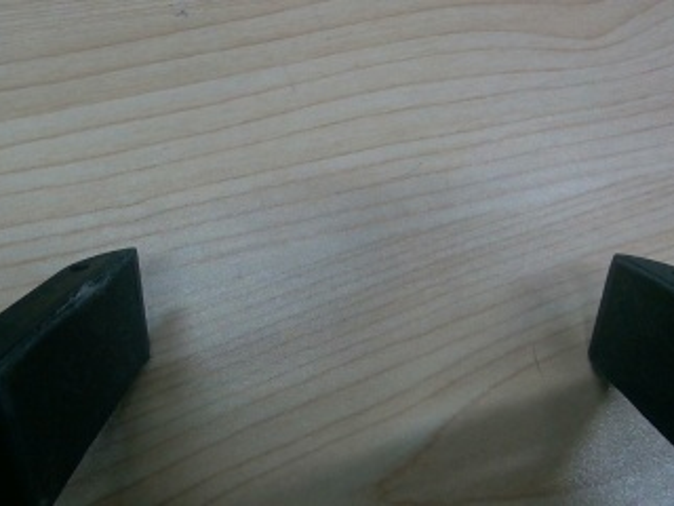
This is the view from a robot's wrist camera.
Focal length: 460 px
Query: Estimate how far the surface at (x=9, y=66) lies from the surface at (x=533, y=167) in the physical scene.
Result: 0.152 metres.
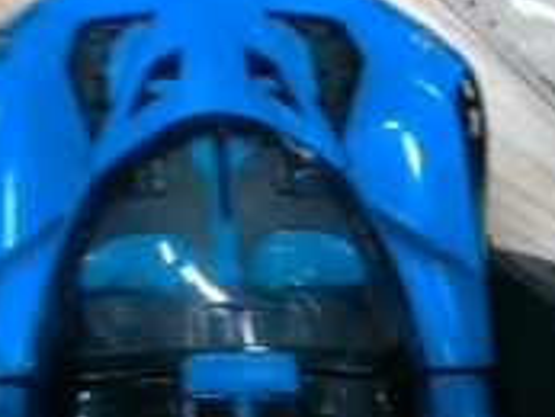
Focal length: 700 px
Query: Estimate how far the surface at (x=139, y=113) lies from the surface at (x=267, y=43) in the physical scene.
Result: 0.020 metres.
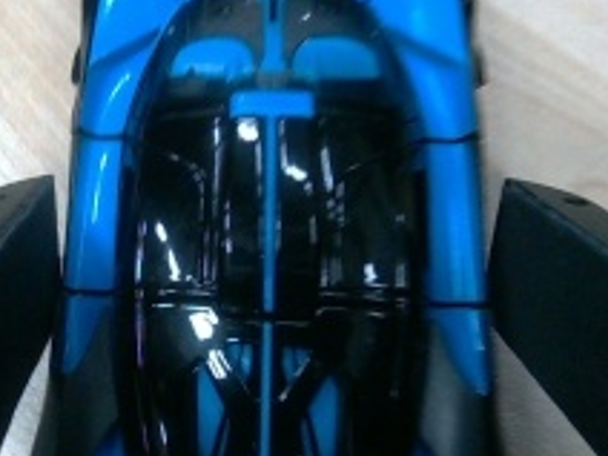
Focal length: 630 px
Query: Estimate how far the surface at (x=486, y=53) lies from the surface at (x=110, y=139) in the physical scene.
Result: 0.081 metres.
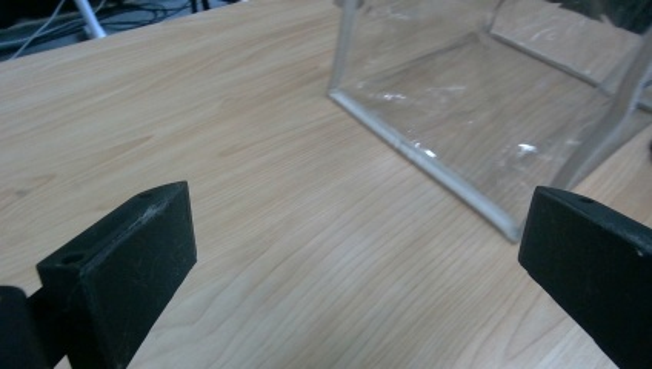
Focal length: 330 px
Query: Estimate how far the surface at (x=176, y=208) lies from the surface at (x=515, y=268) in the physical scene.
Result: 0.208 metres.
